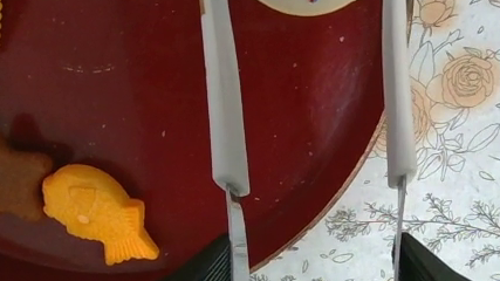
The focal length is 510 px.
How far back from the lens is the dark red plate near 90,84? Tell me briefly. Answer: Roughly 244 millimeters.
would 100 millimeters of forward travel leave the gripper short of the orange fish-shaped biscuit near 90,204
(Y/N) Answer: N.
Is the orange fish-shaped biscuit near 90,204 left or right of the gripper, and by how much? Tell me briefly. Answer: 110 millimeters left.
